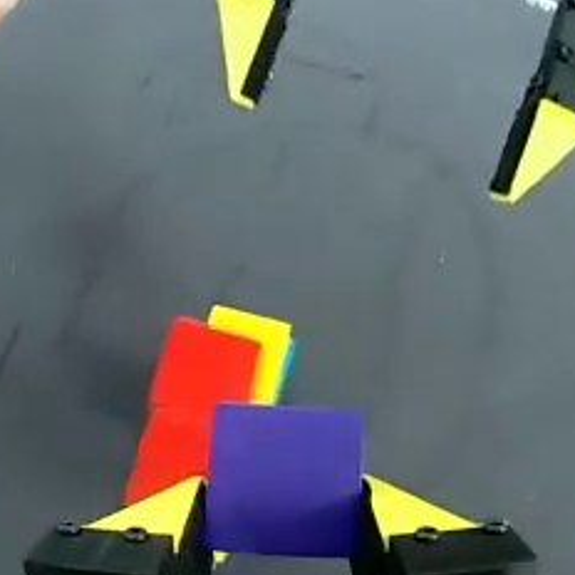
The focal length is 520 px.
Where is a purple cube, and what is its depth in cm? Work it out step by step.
Location: (286, 462)
Edge pixels: (210, 477), (361, 484)
Span in pixels = √((361 - 210)² + (484 - 477)²) = 151 px
Physical span ≈ 3.0 cm
Depth = focal length · physical span / span in pixels = 520 · 3.0 / 151 = 10.3 cm
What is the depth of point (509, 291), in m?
0.296
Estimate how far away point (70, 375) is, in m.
0.279
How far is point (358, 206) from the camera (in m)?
0.315
